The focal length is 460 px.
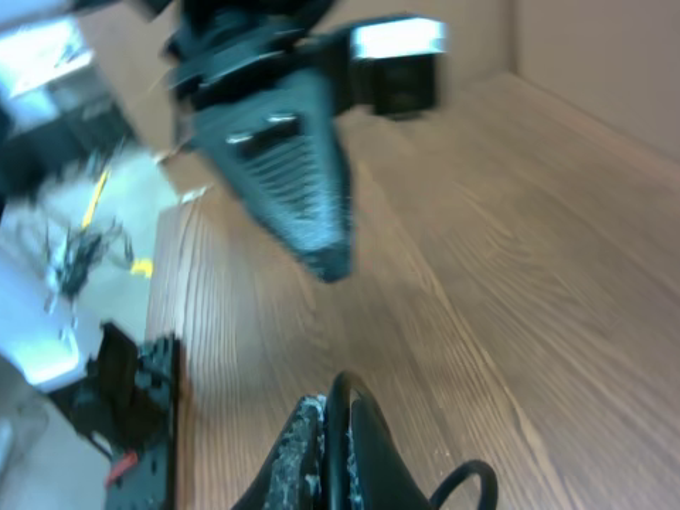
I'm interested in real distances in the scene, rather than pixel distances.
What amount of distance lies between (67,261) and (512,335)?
2.865m

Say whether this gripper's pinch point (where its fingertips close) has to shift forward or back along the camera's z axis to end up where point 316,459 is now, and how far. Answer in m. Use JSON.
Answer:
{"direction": "back", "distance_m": 0.026}

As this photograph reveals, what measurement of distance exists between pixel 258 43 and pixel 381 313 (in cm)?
42.4

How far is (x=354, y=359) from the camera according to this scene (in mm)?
553

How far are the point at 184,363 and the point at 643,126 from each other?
2.440 feet

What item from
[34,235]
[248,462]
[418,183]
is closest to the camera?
[248,462]

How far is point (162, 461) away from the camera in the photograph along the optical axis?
0.502 metres

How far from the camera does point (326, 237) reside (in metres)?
0.196

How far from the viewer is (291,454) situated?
0.227ft

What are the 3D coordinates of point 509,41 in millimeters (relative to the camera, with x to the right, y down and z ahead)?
(354, -446, 949)

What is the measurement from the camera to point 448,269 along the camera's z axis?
24.02 inches

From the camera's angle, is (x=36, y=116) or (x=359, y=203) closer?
(x=359, y=203)

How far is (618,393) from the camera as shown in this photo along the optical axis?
431 millimetres

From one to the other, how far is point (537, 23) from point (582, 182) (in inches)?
14.07

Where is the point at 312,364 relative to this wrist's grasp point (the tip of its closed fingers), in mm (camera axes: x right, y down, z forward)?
(-35, 100, 470)

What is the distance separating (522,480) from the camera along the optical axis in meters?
0.403

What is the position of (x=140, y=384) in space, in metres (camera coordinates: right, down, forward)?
(-0.250, 0.163, 0.580)

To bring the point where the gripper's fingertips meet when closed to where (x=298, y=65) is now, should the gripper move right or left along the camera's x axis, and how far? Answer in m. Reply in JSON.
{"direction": "left", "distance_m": 0.021}

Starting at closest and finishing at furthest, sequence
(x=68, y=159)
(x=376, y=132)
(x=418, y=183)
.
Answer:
(x=418, y=183), (x=376, y=132), (x=68, y=159)

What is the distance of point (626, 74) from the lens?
66.0cm

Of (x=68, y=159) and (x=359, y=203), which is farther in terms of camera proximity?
(x=68, y=159)

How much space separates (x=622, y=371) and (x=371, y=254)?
0.348 m

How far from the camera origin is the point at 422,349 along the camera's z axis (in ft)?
1.751

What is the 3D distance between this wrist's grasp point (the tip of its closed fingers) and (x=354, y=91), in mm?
198

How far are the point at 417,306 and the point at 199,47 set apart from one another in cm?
41.5

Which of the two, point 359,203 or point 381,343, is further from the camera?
point 359,203

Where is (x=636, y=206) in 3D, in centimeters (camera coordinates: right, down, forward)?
(38.9, -6.4, 59.2)
